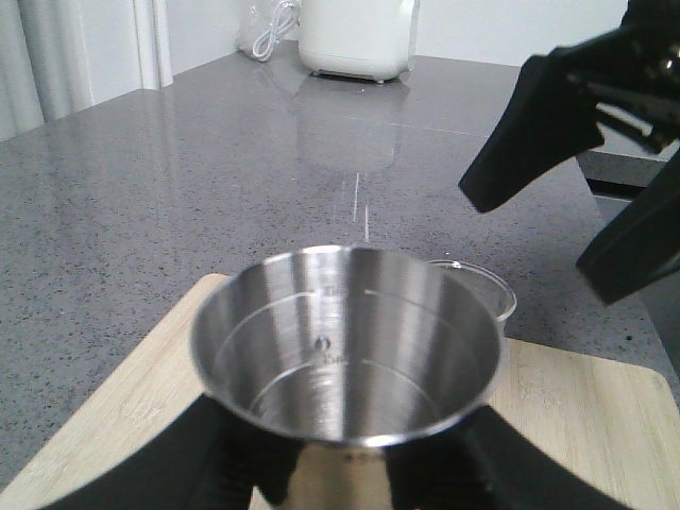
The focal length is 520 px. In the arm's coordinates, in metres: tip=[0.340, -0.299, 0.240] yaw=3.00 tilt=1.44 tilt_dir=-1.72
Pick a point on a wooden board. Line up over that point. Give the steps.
Wooden board: at (606, 419)
Going straight down, the gripper lands at: (338, 382)
Gap right in the image ≈ 0.138 m
Gap up in the image ≈ 0.099 m, ignoring height (the point only appears below the landing spot because of the viewpoint)
Image right, in the arm's axes = (cos(yaw), sin(yaw)) = (cos(3.00), sin(3.00)) = (-0.990, 0.141)
Image up, in the arm's axes = (-sin(yaw), cos(yaw)) = (-0.141, -0.990)
Move = gap right × image right + gap up × image up = 0.138 × (-0.990, 0.141) + 0.099 × (-0.141, -0.990) = (-0.151, -0.079) m
New position = tip + move = (0.340, -0.299) + (-0.151, -0.079) = (0.189, -0.378) m
Length of the move = √((-0.151)² + (-0.079)²) = 0.170 m
Lined up to begin with (within 0.02 m)? 0.170 ≥ 0.02, so no
